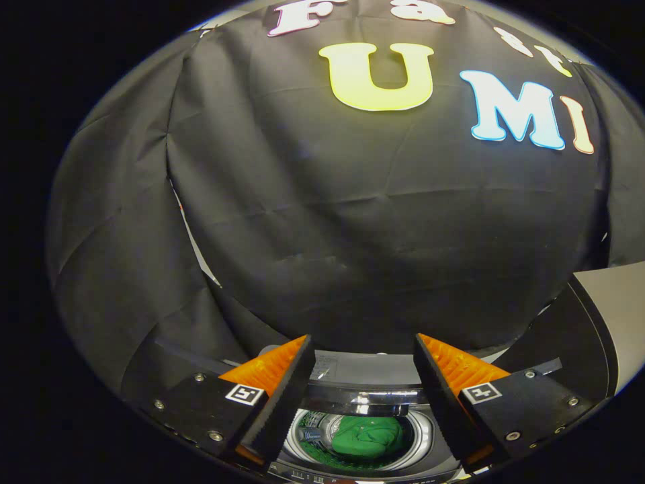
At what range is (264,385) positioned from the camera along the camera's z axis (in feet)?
0.28

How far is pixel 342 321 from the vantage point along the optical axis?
0.78 metres

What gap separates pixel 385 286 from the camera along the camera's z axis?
0.70m

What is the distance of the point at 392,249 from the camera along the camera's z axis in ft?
2.10

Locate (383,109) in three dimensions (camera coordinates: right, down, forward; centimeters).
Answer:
(14.1, -41.5, 47.5)

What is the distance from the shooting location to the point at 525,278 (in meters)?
0.59

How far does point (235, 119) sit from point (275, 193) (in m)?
0.28

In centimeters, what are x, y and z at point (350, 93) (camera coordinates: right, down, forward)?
(4.6, -46.0, 46.3)

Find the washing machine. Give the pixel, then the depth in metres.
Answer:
(363,373), 0.286 metres

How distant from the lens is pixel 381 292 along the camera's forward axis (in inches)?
27.91

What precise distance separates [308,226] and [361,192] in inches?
7.32

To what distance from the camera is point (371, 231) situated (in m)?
0.62

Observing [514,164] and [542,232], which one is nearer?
[514,164]

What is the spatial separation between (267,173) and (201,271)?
1.248 feet

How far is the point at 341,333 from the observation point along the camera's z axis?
81.5 cm

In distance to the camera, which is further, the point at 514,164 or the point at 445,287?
the point at 445,287

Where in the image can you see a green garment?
[366,435]

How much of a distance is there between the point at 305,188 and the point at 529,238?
78.6cm

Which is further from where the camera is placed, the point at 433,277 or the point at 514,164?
the point at 433,277
